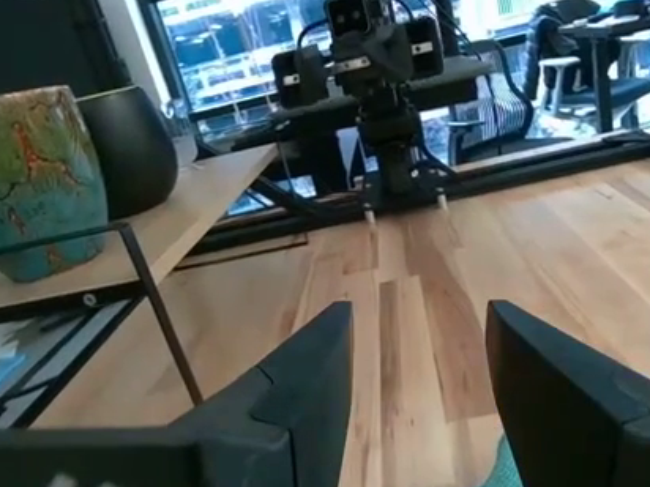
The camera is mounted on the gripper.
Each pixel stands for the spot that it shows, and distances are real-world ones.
direct distance the point at (601, 59)–the point at (526, 3) ... 97.5 cm
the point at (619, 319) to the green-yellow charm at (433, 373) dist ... Not in frame
dark mug pixel ... (133, 148)
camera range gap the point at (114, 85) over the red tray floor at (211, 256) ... Red tray floor not visible
pale wooden shelf in frame ... Yes
